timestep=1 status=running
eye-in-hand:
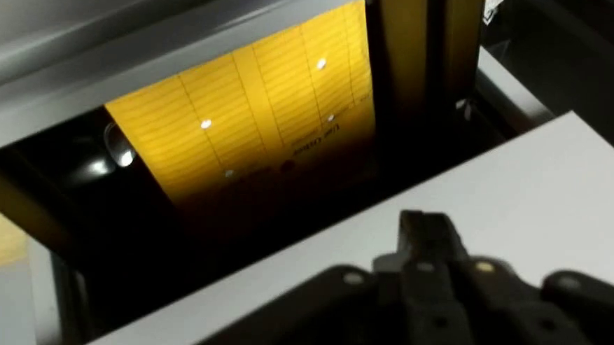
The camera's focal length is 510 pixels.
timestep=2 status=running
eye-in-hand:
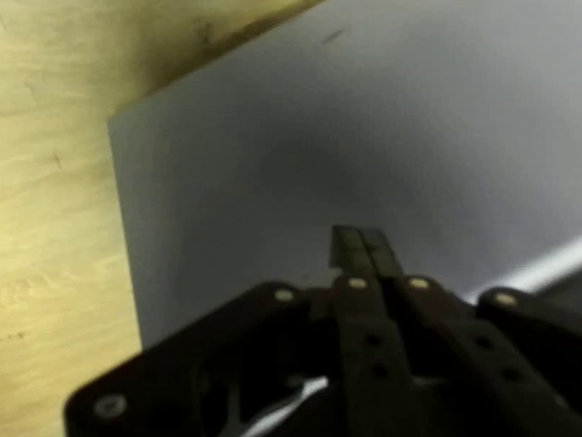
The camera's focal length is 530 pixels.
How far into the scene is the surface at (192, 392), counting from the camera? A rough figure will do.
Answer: Around 4 inches.
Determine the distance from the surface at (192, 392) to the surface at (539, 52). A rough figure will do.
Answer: 10 inches or so.
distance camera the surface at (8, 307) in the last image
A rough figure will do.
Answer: The surface at (8, 307) in the last image sits about 21 inches away.
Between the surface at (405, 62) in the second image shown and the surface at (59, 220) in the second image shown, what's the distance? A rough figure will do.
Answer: 14 inches or so.
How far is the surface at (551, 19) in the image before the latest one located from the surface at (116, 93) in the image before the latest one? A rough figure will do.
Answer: Straight line: 33 inches.
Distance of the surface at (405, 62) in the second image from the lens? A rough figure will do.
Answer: I'd estimate 12 inches.
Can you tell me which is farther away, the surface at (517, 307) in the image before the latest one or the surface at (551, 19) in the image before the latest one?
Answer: I think the surface at (551, 19) in the image before the latest one.
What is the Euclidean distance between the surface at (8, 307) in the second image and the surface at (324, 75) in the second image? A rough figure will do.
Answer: It comes to 17 inches.
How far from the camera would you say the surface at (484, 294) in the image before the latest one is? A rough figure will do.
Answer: Approximately 4 inches.
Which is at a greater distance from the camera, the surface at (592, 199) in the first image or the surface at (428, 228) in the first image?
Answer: That would be the surface at (592, 199) in the first image.
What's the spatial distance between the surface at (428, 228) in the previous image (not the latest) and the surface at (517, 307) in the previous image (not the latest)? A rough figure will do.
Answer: 2 inches
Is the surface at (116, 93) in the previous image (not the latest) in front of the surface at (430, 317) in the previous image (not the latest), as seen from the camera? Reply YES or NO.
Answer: NO
